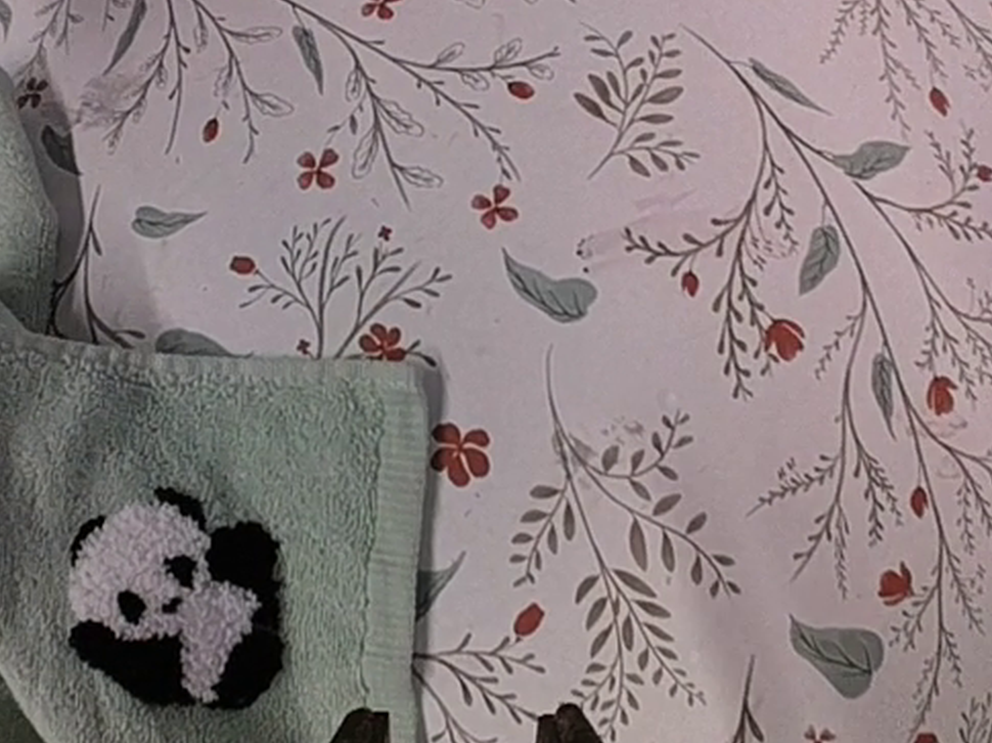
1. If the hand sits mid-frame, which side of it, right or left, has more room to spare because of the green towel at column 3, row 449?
Right
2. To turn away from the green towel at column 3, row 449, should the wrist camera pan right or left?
Right
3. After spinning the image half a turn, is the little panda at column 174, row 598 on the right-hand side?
Yes
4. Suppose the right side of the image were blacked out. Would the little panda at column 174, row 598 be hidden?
No
